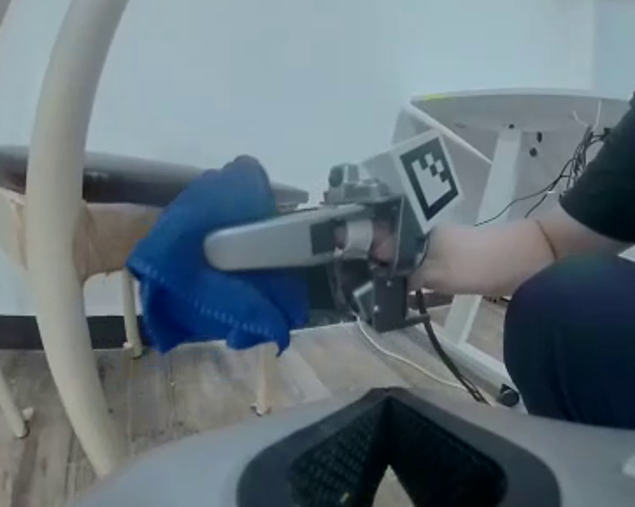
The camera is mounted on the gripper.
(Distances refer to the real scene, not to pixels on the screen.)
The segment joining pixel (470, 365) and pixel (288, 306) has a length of 701 mm.
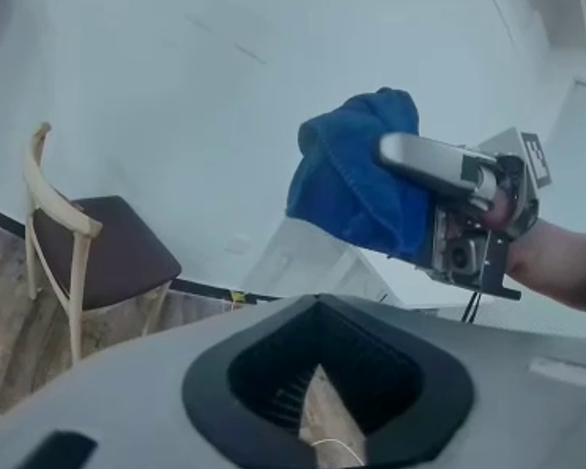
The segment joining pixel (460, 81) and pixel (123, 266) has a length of 1487 mm.
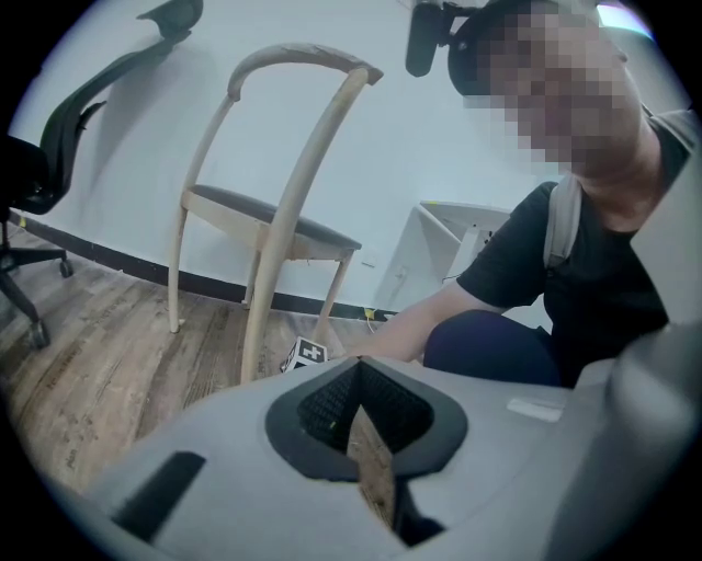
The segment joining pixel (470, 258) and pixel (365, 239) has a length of 491 mm.
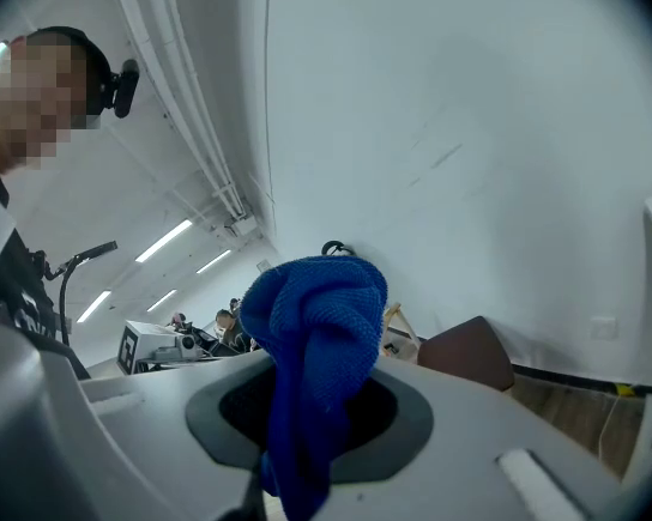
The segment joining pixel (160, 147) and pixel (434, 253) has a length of 3354 mm.
